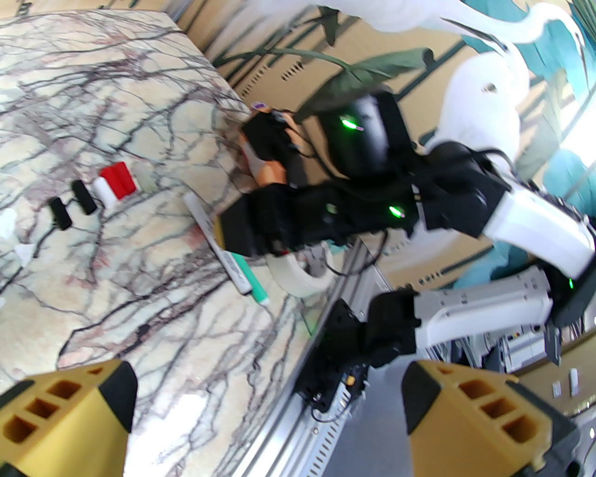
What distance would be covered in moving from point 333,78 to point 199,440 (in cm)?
63.4

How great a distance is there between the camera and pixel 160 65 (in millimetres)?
466

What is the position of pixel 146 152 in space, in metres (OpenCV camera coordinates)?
(-0.159, -0.098, 0.366)

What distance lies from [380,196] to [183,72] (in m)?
0.449

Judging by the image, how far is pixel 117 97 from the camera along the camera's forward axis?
365mm

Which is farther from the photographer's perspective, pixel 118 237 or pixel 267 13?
pixel 267 13

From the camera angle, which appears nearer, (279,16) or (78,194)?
(78,194)

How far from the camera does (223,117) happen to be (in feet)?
1.716

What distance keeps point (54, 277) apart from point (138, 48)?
16.88 inches

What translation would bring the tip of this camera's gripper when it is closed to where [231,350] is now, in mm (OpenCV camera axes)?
(-40, 88, 233)

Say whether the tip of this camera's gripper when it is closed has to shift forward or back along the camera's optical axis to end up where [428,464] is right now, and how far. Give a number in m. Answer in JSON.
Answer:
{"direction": "back", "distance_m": 0.028}

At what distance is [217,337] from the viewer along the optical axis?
0.320 meters

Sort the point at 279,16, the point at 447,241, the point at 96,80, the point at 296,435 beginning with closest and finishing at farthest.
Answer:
the point at 296,435, the point at 96,80, the point at 279,16, the point at 447,241

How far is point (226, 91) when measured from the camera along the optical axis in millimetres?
574

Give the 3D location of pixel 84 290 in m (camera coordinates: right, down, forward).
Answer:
(-0.170, 0.056, 0.240)

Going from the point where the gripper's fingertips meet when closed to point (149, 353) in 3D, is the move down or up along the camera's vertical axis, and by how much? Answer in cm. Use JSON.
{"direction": "down", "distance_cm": 7.1}

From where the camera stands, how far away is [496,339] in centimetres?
97.7

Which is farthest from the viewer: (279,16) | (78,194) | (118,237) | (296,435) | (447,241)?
(447,241)

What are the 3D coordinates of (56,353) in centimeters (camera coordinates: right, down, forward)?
(-18.0, 10.4, 19.4)

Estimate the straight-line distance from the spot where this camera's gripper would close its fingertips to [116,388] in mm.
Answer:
45

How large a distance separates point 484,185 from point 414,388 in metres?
0.192

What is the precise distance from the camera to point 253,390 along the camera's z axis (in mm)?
317

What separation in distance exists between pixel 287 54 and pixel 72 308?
1.965 ft

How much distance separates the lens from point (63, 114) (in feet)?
0.953

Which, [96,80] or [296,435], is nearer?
[296,435]

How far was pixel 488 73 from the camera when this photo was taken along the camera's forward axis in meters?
0.420

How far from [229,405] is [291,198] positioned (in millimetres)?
223
